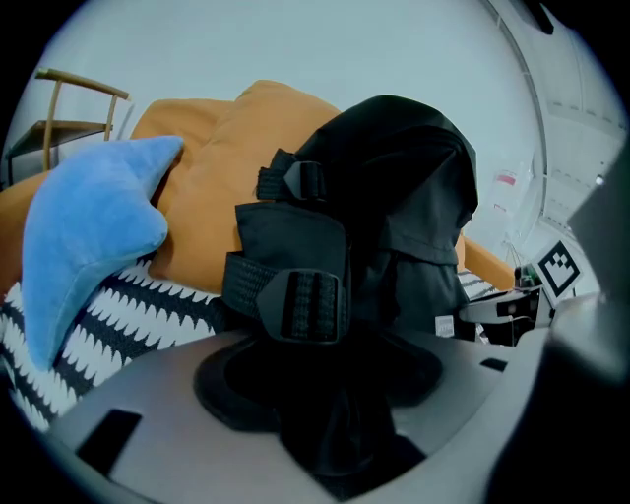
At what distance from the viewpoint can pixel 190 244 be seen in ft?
0.43

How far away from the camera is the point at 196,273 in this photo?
13.7 centimetres

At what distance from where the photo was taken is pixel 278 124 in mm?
153

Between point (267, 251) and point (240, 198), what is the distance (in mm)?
77

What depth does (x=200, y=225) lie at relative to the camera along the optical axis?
133mm

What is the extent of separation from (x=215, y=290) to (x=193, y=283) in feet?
0.09

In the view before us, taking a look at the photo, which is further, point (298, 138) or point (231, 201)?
point (298, 138)

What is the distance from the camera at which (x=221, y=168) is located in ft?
0.44

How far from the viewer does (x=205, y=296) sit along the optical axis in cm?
14.5

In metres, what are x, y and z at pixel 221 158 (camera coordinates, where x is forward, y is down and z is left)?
(0.134, -0.103, 0.106)

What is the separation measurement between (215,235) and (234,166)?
0.08 metres

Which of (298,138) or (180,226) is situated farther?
(298,138)

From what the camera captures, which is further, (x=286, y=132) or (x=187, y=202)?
(x=286, y=132)

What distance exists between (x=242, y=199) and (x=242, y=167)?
3.6 cm

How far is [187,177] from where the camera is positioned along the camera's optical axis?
13.4 cm

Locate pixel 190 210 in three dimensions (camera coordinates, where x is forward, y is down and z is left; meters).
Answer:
(0.130, -0.045, 0.138)

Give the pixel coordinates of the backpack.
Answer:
(394, 196)

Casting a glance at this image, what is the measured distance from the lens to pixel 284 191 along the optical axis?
114 mm
